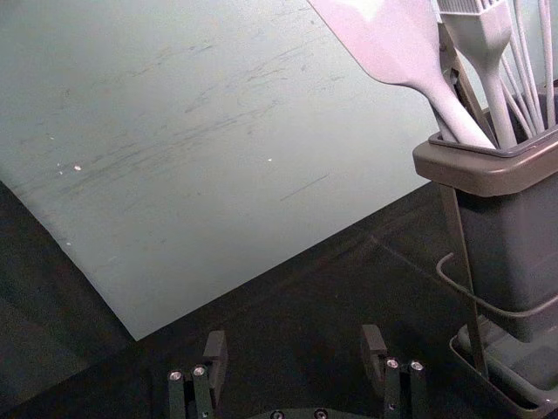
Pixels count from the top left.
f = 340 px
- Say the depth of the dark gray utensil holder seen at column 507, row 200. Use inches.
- About 7.8 in.
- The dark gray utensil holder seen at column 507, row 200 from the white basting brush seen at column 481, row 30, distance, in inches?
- About 3.7 in.
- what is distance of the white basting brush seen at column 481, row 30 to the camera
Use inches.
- About 6.5 in.
